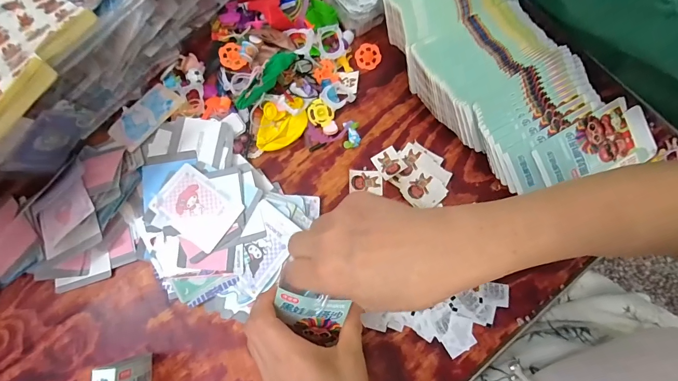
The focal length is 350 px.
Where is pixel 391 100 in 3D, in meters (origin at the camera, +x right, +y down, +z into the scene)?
(0.066, -0.112, 0.430)

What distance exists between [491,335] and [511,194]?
0.505 ft

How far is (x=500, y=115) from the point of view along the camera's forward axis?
37.7 cm

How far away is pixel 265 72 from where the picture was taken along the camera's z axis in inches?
15.64

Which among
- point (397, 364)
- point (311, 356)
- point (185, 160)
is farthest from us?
point (185, 160)

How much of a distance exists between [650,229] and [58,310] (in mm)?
558

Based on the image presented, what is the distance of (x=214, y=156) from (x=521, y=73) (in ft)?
1.158

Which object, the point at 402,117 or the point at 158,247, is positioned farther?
the point at 402,117

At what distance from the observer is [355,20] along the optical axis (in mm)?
419

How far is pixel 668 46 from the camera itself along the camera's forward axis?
11.77 inches

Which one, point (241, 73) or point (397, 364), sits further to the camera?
point (241, 73)

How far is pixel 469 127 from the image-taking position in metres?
0.378

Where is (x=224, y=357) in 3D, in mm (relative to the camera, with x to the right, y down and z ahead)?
(-121, 177, 365)

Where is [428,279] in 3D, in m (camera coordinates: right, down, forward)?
(0.054, 0.054, 0.211)

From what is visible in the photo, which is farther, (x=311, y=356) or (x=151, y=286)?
(x=151, y=286)

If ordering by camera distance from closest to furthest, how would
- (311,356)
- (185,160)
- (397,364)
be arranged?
1. (311,356)
2. (397,364)
3. (185,160)

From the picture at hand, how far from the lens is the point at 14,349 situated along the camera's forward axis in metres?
0.377

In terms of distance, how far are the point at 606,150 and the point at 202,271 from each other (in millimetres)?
467

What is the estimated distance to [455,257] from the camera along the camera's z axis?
8.37 inches

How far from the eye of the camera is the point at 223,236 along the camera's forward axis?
372mm

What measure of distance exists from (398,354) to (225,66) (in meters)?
0.376

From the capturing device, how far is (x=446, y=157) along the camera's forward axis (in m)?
0.411

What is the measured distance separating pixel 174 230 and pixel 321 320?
19.1 centimetres
